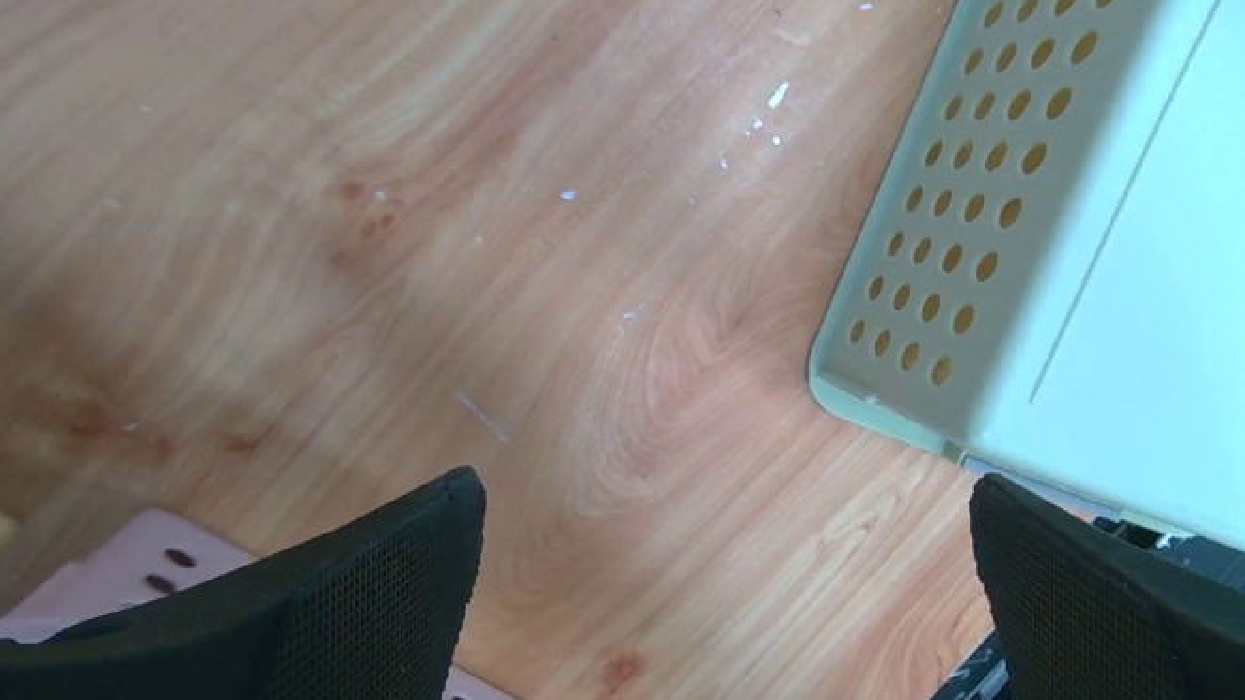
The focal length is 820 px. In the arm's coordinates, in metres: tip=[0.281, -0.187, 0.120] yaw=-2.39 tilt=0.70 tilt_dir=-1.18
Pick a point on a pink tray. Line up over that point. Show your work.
Pink tray: at (164, 556)
Spot straight below the gripper: (628, 361)
Gap right in the picture ≈ -0.124 m
Gap up in the picture ≈ -0.040 m
Picture right, in the arm's axes = (cos(yaw), sin(yaw)) = (cos(-2.39), sin(-2.39)) = (-0.731, -0.683)
Picture up, in the arm's axes = (-sin(yaw), cos(yaw)) = (0.683, -0.731)
Move = gap right × picture right + gap up × picture up = -0.124 × (-0.731, -0.683) + (-0.040) × (0.683, -0.731) = (0.063, 0.114) m
New position = tip + move = (0.281, -0.187) + (0.063, 0.114) = (0.344, -0.073) m
Distance to move = √(0.063² + 0.114²) = 0.130 m
Lined up already (within 0.02 m)? 0.130 ≥ 0.02, so no
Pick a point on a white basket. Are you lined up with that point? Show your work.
White basket: at (1170, 305)
Spot straight below the gripper: (628, 361)
Gap right in the picture ≈ 0.126 m
Gap up in the picture ≈ 0.026 m
Picture right, in the arm's axes = (cos(yaw), sin(yaw)) = (cos(-2.39), sin(-2.39)) = (-0.731, -0.683)
Picture up, in the arm's axes = (-sin(yaw), cos(yaw)) = (0.683, -0.731)
Move = gap right × picture right + gap up × picture up = 0.126 × (-0.731, -0.683) + 0.026 × (0.683, -0.731) = (-0.074, -0.105) m
New position = tip + move = (0.281, -0.187) + (-0.074, -0.105) = (0.207, -0.292) m
Distance to move = √((-0.074)² + (-0.105)²) = 0.128 m
Lined up (within 0.02 m)? 0.128 ≥ 0.02, so no
